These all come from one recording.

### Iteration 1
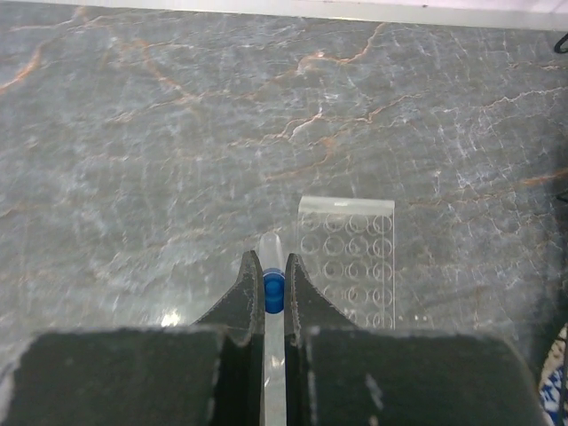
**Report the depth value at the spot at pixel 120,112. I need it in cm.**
32.5


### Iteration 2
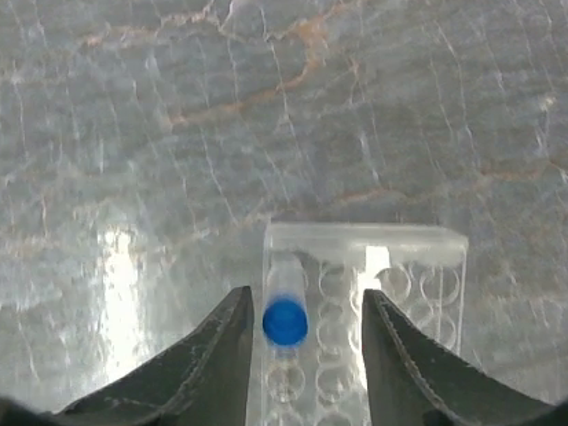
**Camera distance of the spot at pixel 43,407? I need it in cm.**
23.5

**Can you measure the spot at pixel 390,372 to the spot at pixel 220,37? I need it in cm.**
16.6

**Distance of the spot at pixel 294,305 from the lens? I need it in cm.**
14.5


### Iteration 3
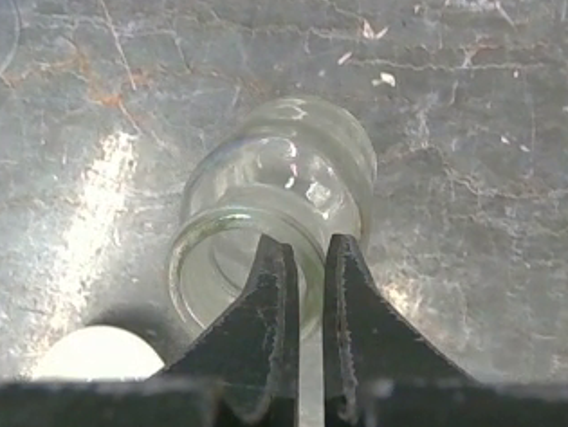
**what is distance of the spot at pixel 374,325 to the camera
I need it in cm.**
9.6

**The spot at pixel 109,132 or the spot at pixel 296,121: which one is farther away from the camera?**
spot at pixel 109,132


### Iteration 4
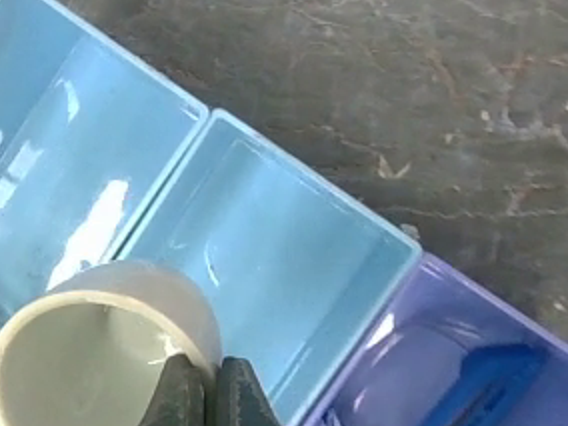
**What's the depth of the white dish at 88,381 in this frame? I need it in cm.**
16.0

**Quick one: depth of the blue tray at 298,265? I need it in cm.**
30.1


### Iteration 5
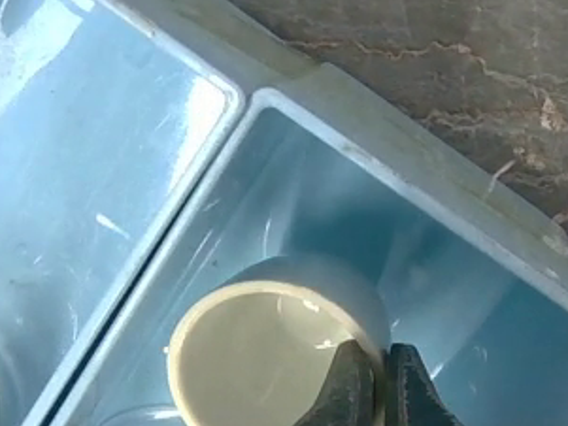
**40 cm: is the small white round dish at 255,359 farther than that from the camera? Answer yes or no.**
no

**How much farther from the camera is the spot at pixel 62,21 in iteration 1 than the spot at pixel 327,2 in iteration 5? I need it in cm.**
17.0

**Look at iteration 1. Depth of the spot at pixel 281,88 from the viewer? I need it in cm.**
33.4


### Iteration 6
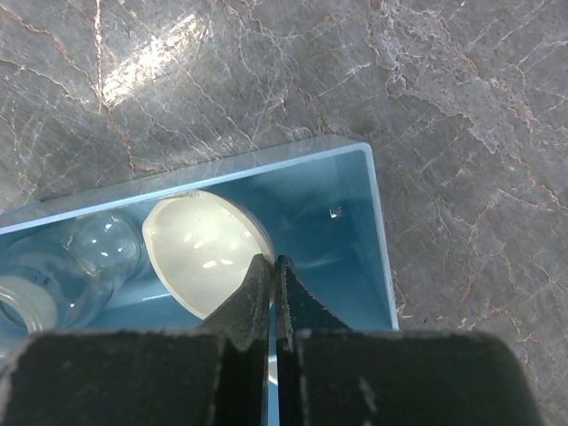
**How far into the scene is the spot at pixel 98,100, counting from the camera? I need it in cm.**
17.5

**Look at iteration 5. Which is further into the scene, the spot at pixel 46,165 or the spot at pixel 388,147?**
spot at pixel 46,165

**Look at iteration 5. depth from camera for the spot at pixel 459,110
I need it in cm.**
17.3

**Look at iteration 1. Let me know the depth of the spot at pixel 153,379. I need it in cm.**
3.2

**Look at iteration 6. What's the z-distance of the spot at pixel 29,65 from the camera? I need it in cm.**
16.9

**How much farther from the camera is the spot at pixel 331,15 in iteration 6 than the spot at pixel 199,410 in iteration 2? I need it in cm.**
8.8

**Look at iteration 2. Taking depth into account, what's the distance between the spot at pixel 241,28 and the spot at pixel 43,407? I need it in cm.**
18.2

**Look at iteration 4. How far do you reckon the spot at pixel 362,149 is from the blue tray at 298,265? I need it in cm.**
5.0

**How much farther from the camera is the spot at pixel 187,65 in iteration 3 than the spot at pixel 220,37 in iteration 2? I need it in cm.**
12.0

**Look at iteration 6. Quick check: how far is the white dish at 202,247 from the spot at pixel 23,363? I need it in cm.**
13.0

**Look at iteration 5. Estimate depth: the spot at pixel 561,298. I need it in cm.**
10.7

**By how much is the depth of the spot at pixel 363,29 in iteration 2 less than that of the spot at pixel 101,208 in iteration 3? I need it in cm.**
12.5

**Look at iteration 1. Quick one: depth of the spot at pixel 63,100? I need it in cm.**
32.5

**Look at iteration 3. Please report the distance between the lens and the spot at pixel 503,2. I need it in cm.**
33.3

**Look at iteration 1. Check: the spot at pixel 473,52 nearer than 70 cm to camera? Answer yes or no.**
yes

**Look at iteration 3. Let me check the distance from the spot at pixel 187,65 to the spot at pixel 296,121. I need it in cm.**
18.3

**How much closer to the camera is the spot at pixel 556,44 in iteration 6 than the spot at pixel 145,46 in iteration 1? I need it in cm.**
16.5

